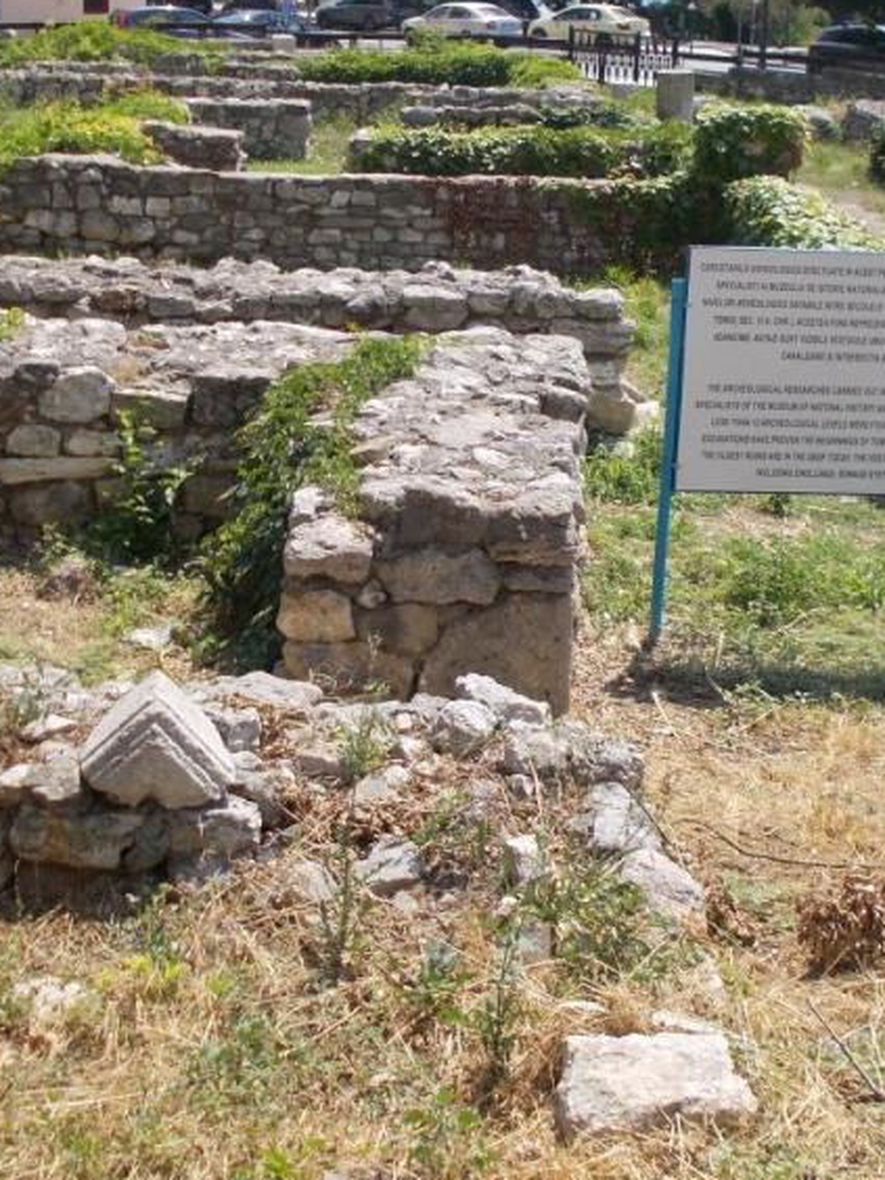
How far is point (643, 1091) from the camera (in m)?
3.127
